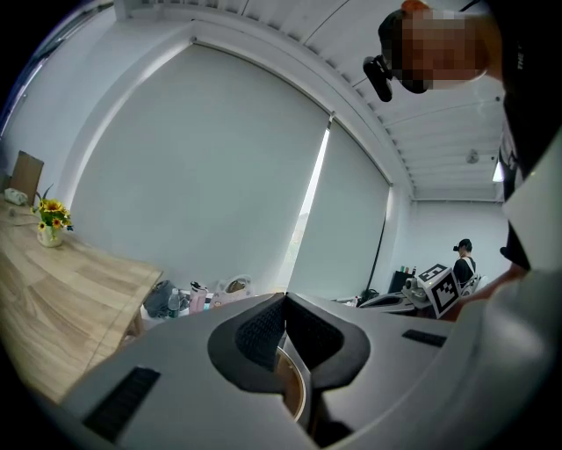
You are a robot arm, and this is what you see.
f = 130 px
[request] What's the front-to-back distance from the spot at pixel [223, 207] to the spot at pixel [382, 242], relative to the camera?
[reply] 1.14 m
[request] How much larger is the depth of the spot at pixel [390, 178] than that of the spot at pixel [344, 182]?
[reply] 0.59 m
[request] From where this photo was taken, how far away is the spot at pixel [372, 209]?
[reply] 1.75 m
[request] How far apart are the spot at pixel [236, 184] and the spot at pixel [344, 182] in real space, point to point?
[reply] 1.16 m
